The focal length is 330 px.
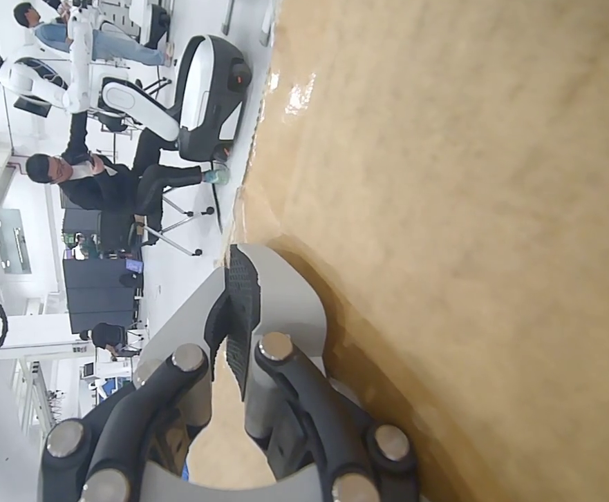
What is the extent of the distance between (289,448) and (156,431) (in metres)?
0.033

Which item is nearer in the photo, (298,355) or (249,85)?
(298,355)

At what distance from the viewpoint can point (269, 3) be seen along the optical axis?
1.695m

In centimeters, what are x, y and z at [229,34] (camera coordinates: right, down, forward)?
(-49.6, -143.0, 212.6)

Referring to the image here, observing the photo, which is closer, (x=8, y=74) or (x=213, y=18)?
(x=8, y=74)

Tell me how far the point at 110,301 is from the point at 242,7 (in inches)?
169.66

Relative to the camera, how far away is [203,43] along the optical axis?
69.33 inches

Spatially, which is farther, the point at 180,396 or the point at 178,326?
the point at 178,326

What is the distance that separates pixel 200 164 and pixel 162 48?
8.576 ft

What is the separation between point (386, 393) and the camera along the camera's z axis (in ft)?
0.296

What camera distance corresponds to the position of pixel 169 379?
0.072 m

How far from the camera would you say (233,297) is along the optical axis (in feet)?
0.364

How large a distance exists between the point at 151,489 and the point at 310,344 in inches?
2.16

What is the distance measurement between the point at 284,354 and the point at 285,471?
1.15 inches

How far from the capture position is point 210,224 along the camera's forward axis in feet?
7.958

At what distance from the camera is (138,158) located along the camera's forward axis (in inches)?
84.35

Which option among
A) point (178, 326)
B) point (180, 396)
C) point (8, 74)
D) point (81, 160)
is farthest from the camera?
point (81, 160)

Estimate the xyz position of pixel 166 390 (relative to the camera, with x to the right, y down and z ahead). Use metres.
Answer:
(-0.031, 0.032, 0.069)

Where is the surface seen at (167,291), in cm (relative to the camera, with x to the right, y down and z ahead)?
(-163.4, 46.4, 367.6)

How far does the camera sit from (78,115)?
1.877 metres

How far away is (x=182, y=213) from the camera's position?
2.617 m

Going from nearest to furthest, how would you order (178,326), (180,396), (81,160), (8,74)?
(180,396) < (178,326) < (8,74) < (81,160)

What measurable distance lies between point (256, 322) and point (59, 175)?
224.2cm
